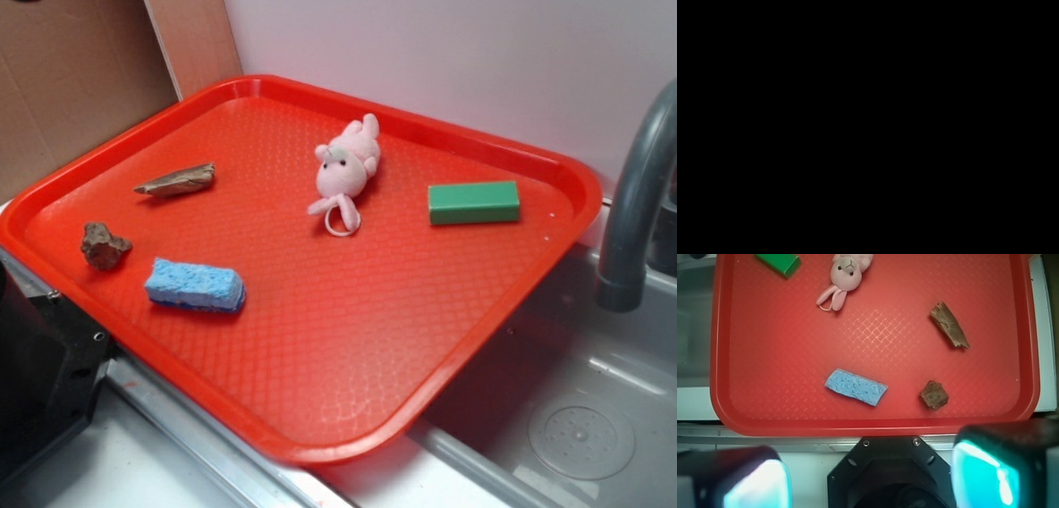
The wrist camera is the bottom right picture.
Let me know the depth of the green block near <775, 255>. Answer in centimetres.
It's about 27.3 centimetres away.
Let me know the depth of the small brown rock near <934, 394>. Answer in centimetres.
It's about 27.0 centimetres away.
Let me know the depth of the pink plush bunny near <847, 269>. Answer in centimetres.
It's about 26.2 centimetres away.
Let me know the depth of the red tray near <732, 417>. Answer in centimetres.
It's about 26.6 centimetres away.
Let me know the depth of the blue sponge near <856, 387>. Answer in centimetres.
It's about 27.0 centimetres away.
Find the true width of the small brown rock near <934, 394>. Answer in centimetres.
Maybe 3.0 centimetres.
